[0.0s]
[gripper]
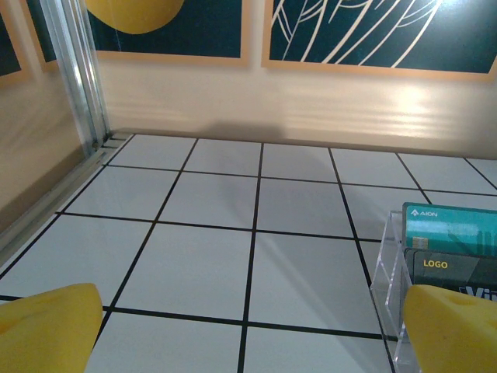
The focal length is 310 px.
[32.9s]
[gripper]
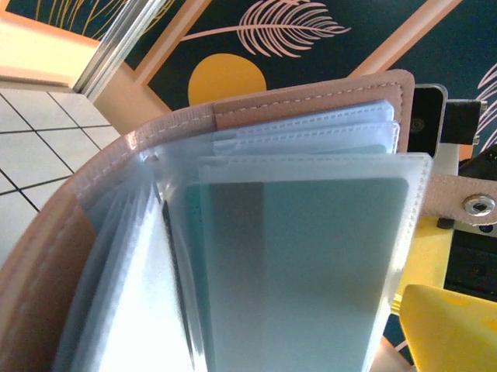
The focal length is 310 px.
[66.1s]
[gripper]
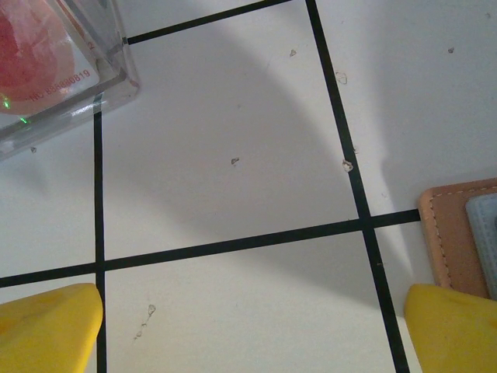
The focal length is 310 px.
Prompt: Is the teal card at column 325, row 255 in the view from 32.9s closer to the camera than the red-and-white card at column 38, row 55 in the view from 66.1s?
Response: Yes

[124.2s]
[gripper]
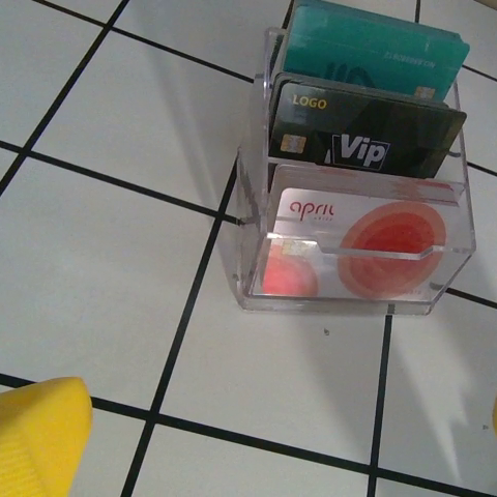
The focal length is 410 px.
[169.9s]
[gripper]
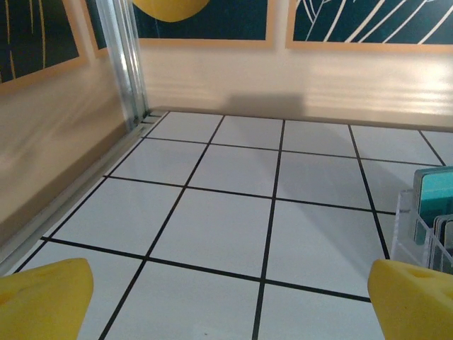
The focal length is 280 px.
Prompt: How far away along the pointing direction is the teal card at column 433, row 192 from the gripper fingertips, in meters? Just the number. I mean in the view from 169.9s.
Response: 0.103

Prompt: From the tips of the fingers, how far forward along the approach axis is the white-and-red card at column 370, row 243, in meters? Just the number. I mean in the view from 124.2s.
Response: 0.098

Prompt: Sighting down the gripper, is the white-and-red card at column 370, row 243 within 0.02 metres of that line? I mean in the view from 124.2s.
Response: No

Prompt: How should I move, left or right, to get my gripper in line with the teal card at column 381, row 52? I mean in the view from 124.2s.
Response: right

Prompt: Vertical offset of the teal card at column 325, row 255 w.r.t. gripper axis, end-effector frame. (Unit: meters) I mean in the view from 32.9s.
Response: up 0.015

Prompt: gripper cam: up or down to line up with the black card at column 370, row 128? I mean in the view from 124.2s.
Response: up

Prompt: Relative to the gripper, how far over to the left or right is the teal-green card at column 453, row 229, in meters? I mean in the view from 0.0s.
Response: right 0.146

